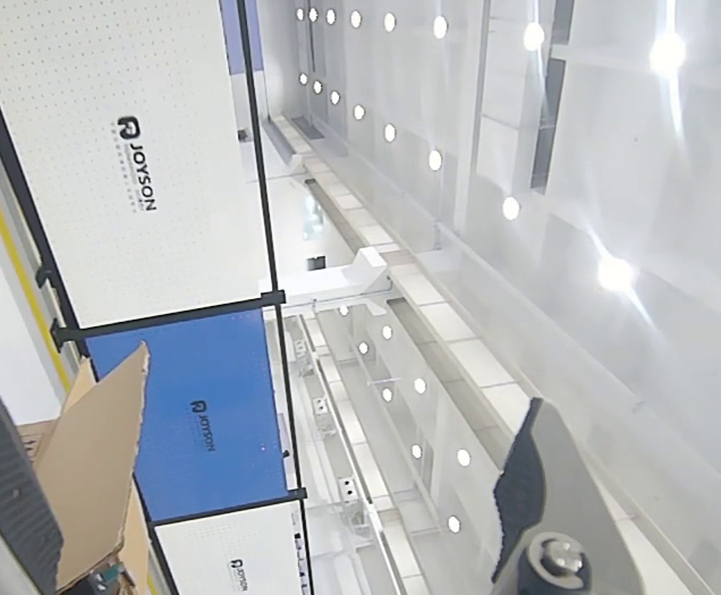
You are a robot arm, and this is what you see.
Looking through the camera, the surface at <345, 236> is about 360.9in away.
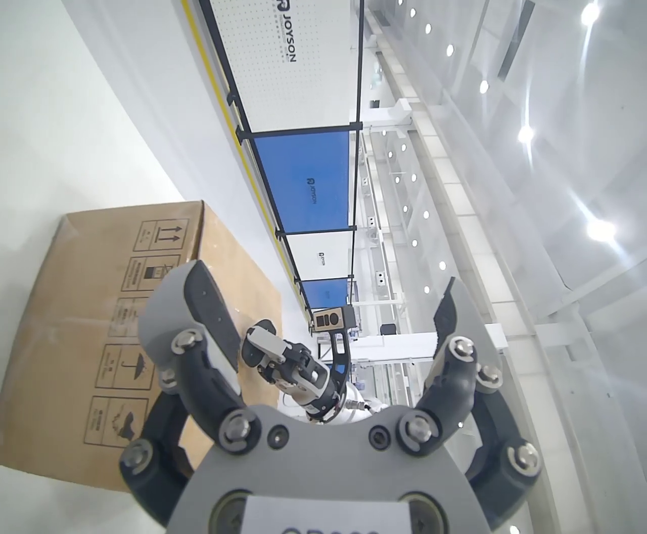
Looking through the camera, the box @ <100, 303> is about 7.8in away.
